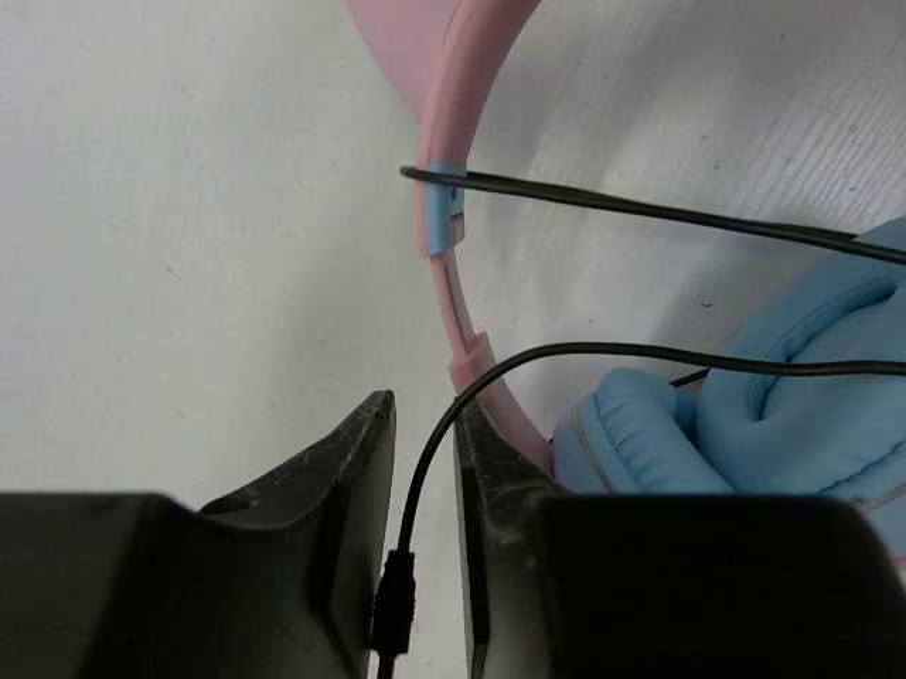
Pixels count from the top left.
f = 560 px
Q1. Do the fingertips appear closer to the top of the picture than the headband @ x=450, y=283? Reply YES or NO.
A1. NO.

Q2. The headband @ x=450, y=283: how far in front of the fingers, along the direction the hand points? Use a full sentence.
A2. The remaining forward travel before the fingers are even with the headband @ x=450, y=283 is 2.5 centimetres.

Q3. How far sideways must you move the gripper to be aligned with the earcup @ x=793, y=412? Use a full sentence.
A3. Laterally, the earcup @ x=793, y=412 lies away from the gripper tips by 9.9 centimetres right.

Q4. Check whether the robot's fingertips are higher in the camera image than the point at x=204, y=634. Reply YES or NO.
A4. YES.

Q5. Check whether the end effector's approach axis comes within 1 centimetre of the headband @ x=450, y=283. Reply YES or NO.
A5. NO.

